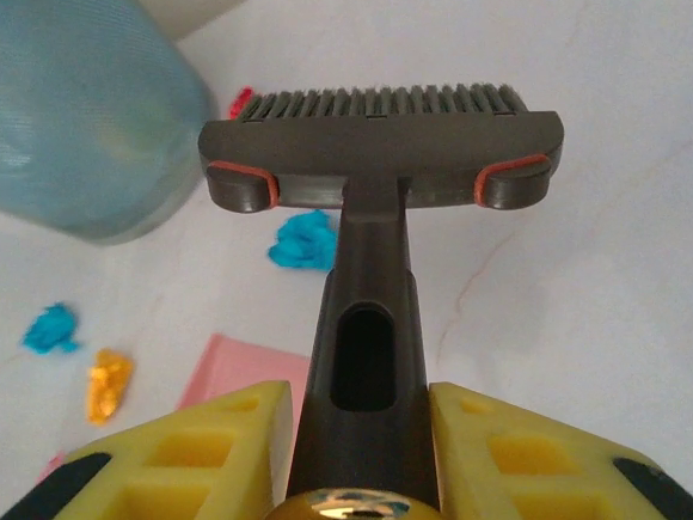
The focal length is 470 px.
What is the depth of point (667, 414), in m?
0.263
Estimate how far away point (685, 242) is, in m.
0.291
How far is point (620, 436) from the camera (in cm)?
26.6
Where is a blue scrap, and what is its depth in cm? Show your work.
Position in the image: (53, 328)
Endpoints: (49, 308), (51, 350)
Size in pixels = √((51 - 49)² + (350 - 308)²) = 42 px
Real size ≈ 4.0 cm
Distance from the camera = focal length × real size / size in pixels = 470 × 4.0 / 42 = 44.8 cm
